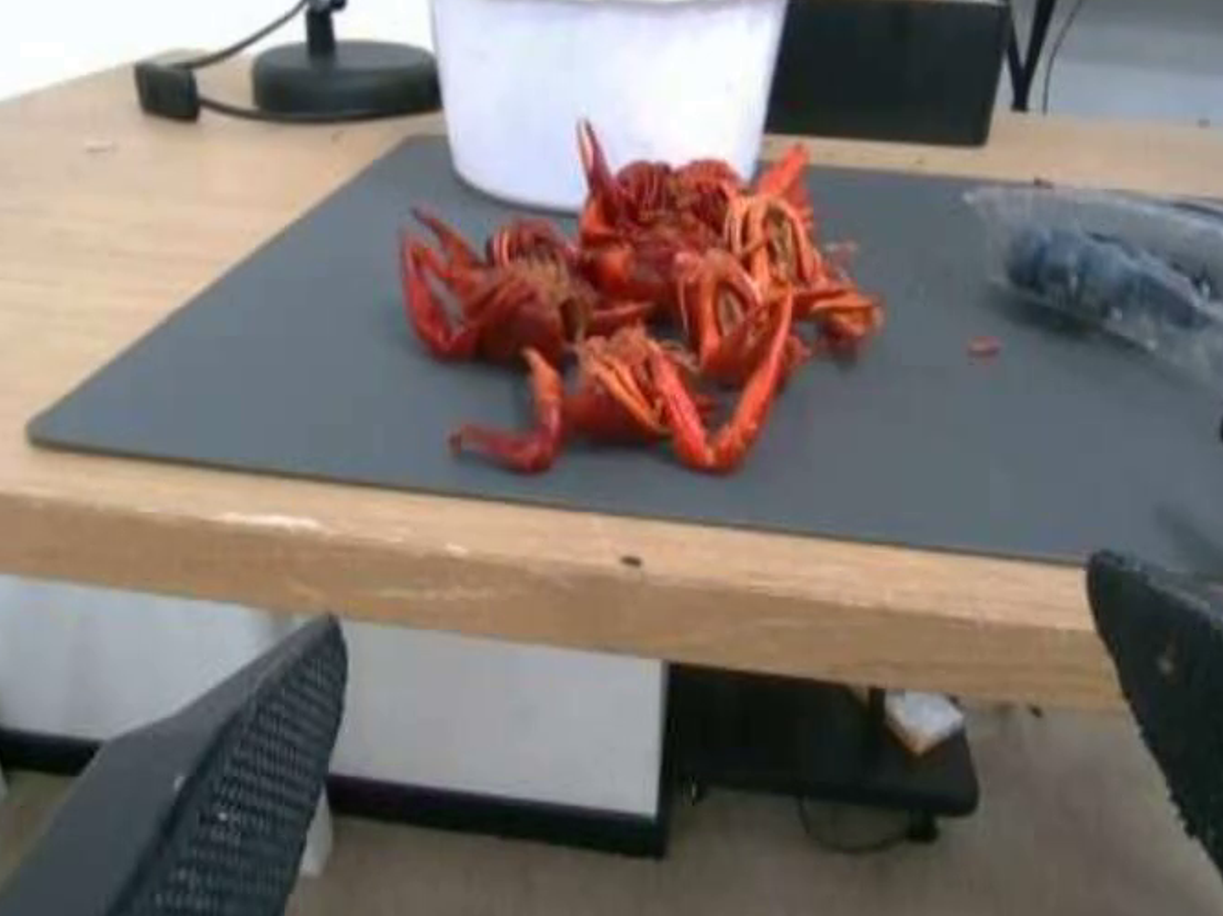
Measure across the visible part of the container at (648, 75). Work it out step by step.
Real span ≈ 18.7 cm
Edge pixels: (444, 96), (774, 63)
Span in pixels = √((774 - 444)² + (96 - 63)²) = 332 px
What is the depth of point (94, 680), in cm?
123.5
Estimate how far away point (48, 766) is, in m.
1.299
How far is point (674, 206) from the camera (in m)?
0.443
